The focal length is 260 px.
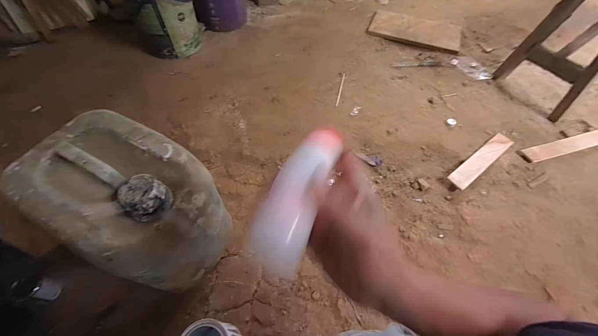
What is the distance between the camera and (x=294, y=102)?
1134 millimetres

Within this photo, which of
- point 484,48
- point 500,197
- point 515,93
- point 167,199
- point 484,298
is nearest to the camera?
point 484,298

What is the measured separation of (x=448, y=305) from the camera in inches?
8.53

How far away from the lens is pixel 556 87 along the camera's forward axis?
1.212m

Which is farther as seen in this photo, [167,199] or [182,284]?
[182,284]

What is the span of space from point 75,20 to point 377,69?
5.629ft

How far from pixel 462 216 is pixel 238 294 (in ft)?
2.382

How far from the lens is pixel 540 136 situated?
1.030m

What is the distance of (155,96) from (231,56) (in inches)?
17.30

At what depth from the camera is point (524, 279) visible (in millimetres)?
710

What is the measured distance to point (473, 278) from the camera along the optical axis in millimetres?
714

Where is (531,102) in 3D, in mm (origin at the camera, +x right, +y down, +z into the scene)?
(1069, -302, 1176)

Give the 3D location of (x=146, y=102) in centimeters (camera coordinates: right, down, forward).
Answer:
(-67.1, -28.7, 112.3)

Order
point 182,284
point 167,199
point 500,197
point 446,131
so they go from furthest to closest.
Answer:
point 446,131 → point 500,197 → point 182,284 → point 167,199

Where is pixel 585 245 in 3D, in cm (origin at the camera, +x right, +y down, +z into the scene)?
(85.3, 23.2, 75.9)

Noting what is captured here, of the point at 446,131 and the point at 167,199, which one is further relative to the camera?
the point at 446,131

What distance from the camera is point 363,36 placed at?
147.7 cm

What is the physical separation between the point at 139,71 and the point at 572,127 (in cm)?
200.6

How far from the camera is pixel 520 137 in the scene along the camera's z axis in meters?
1.020

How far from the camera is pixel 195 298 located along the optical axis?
0.702m

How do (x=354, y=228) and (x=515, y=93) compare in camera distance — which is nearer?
(x=354, y=228)

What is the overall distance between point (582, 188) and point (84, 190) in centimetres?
143.1

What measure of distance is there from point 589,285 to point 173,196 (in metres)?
1.091
